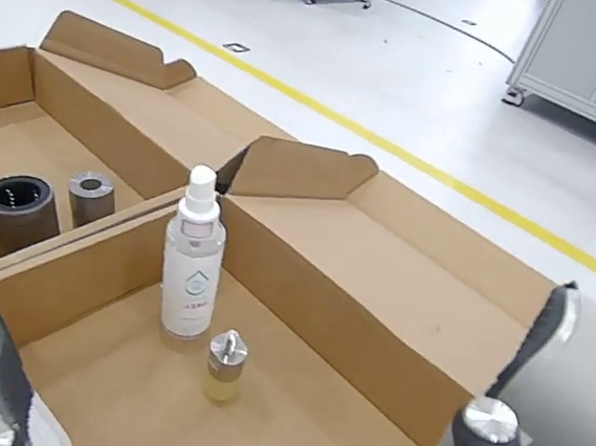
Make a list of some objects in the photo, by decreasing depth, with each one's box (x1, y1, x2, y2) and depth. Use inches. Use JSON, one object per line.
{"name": "black metal cylinder", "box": [69, 172, 115, 227], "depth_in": 16.5}
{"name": "small glass bottle", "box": [204, 330, 248, 404], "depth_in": 12.9}
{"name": "white spray bottle", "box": [161, 165, 226, 339], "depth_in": 12.7}

